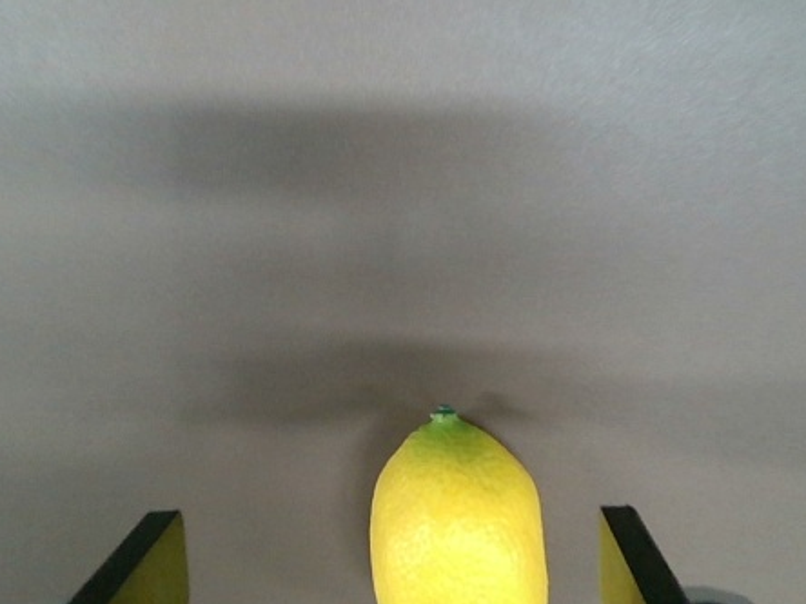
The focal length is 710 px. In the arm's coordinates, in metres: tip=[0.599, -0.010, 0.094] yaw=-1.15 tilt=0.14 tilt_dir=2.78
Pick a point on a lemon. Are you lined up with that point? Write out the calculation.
Lemon: pixel (458, 534)
Spot straight below the gripper: (433, 366)
Offset right in the image ~ 0.012 m
Offset up in the image ~ -0.034 m
Image right, in the arm's axes = (cos(yaw), sin(yaw)) = (cos(-1.15), sin(-1.15)) = (0.408, -0.913)
Image up, in the arm's axes = (-sin(yaw), cos(yaw)) = (0.913, 0.408)
Move = offset right * image right + offset up * image up = 0.012 * (0.408, -0.913) + (-0.034) * (0.913, 0.408) = (-0.026, -0.025) m
Target = tip + move = (0.599, -0.010) + (-0.026, -0.025) = (0.573, -0.035) m
Length of the move = sqrt((-0.026)**2 + (-0.025)**2) = 0.036 m
Lined up (within 0.02 m)? 0.036 >= 0.02, so no
